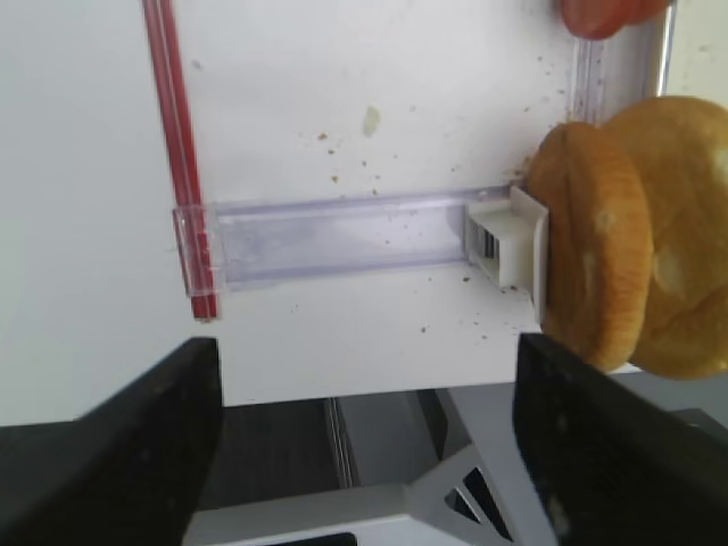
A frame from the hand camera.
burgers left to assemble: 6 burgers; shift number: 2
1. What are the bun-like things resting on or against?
A flat white surface
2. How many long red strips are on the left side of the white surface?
There is one long red strip.
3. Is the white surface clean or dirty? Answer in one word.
Dirty
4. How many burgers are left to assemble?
6 burgers
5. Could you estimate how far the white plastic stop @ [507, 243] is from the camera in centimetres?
20.3
